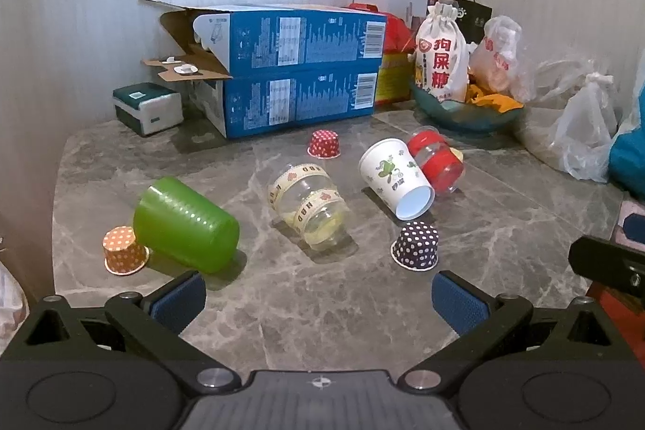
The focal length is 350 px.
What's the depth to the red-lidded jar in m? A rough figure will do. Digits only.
0.41
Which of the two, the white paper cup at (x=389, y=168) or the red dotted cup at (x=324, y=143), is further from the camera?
red dotted cup
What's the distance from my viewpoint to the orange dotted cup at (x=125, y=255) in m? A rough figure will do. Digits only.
0.29
